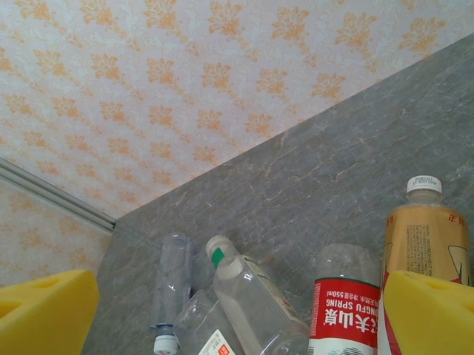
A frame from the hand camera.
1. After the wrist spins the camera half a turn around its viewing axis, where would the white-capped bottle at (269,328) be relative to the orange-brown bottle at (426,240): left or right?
right
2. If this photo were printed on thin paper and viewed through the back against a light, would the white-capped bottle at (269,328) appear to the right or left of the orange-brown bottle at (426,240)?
right
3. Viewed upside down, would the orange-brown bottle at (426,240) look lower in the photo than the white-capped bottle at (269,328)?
yes
